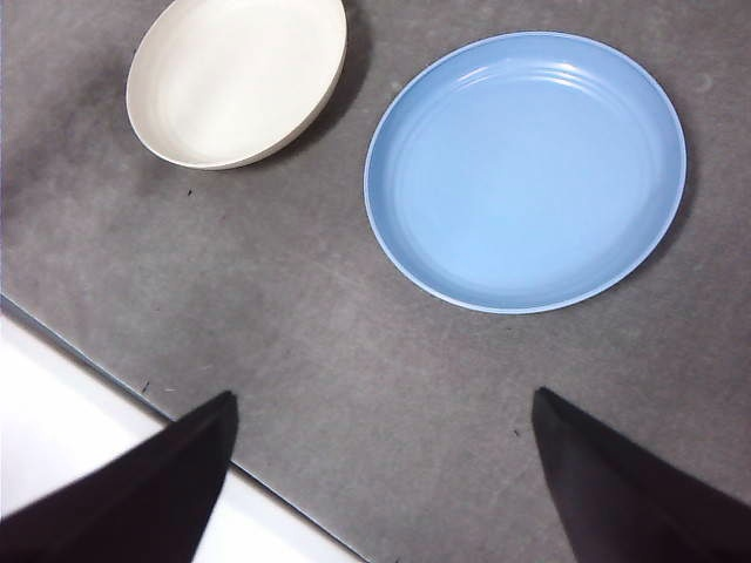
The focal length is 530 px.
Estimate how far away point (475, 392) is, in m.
0.329
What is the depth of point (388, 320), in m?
0.358
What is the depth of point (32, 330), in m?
0.439
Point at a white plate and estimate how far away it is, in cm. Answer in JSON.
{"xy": [237, 79], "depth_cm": 45.3}
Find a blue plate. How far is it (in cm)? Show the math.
Position in the image: (527, 170)
Edges: (364, 173), (687, 173)
Size in pixels = 687 - 364 = 323 px
True size: about 20.1 cm
Distance = focal length * true size / size in pixels = 530 * 20.1 / 323 = 33.0 cm
